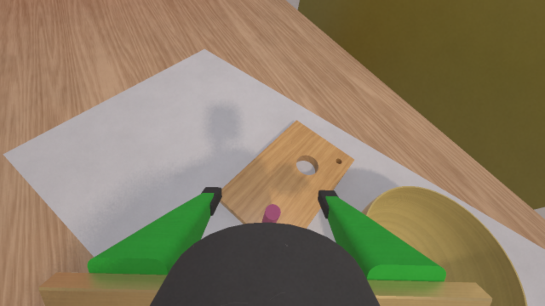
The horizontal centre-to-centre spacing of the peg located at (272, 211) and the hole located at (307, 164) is 0.074 metres.
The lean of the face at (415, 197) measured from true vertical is 8 deg.
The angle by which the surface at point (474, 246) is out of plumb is 9 deg.
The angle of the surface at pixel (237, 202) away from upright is 90 deg.
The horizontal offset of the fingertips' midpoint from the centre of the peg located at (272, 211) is 0.006 metres.
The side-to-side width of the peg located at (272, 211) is 0.012 metres.
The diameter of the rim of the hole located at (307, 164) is 0.024 metres.
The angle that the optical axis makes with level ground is 57 deg.
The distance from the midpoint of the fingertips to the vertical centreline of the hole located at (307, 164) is 0.076 metres.
